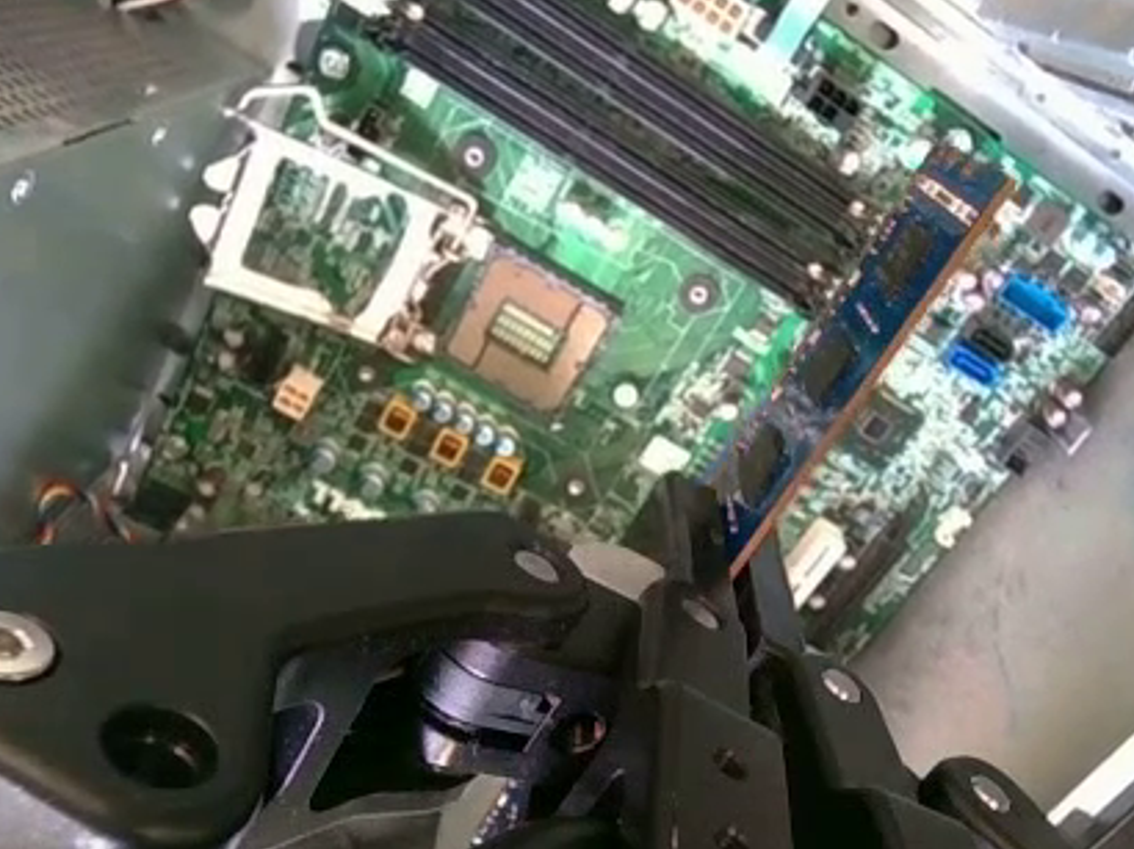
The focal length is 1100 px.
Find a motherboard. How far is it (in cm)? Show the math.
Position in the image: (554, 228)
Edge pixels: (219, 194), (1113, 348)
Span in the image = sqrt((1113 - 219)**2 + (348 - 194)**2) = 907 px
Actual span ~ 26.2 cm
Distance from the camera = focal length * actual span / span in the image = 1100 * 26.2 / 907 = 31.8 cm
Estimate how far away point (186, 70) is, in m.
0.268
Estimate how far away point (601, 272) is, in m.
0.326
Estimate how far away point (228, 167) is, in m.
0.285
